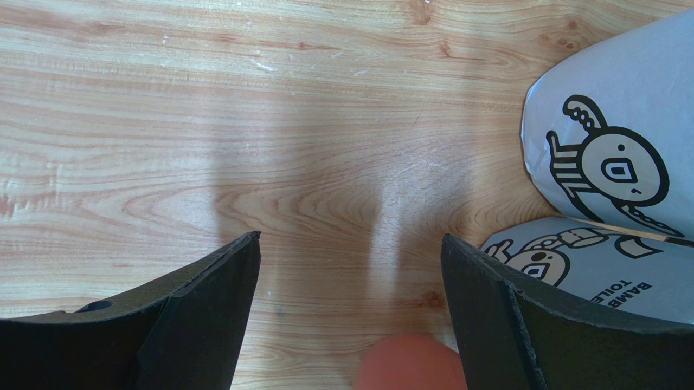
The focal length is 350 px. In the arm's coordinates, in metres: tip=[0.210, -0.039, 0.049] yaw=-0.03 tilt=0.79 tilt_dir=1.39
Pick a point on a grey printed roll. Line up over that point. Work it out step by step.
Grey printed roll: pixel (608, 126)
Where the gripper would land: (338, 225)
Gap right in the picture ≈ 0.104 m
Gap up in the picture ≈ 0.050 m
Picture right, in the arm's axes = (cos(yaw), sin(yaw)) = (cos(-0.03), sin(-0.03)) = (1.000, -0.030)
Picture up, in the arm's axes = (-sin(yaw), cos(yaw)) = (0.030, 1.000)
Move = gap right · picture right + gap up · picture up = 0.104 · (1.000, -0.030) + 0.050 · (0.030, 1.000) = (0.105, 0.047) m
Target = tip + move = (0.210, -0.039) + (0.105, 0.047) = (0.315, 0.008) m
Distance to move = √(0.105² + 0.047²) = 0.115 m
Lined up already (within 0.02 m)? 0.115 ≥ 0.02, so no
